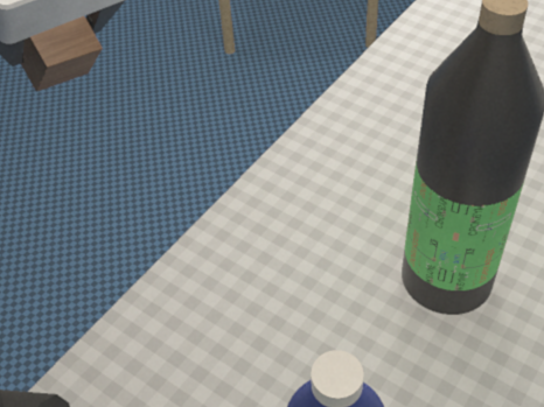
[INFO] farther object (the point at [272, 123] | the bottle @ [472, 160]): The point at [272, 123]
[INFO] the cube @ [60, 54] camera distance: 0.540 m
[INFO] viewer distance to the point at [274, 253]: 0.739 m
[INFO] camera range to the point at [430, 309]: 0.686 m
